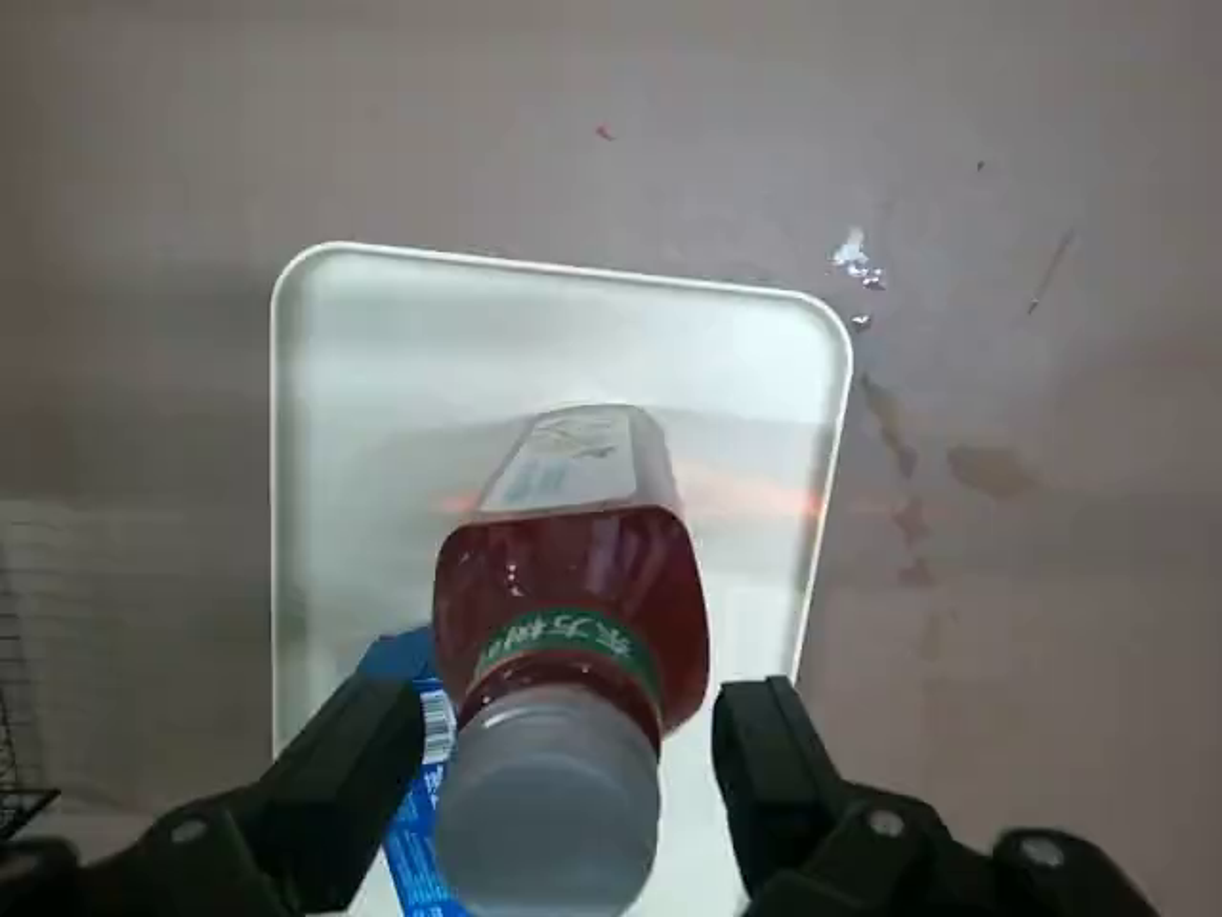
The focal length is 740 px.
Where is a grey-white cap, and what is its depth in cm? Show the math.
Location: (548, 803)
Endpoints: (440, 801), (659, 801)
Apparent size = 659 - 440 = 219 px
True size ≈ 3.6 cm
Depth = focal length · true size / apparent size = 740 · 3.6 / 219 = 12.2 cm
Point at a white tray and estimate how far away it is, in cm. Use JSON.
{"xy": [413, 358], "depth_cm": 34.6}
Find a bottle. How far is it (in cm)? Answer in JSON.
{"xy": [569, 625], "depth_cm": 15.5}
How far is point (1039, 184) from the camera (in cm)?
32.8
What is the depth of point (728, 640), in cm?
37.9
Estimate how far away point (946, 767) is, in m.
0.399
